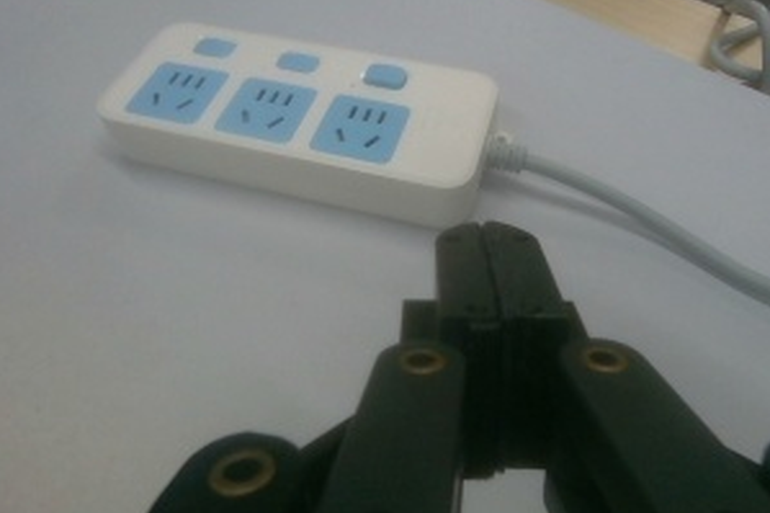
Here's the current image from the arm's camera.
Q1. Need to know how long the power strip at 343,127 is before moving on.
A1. 166mm

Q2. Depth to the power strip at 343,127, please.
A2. 233mm

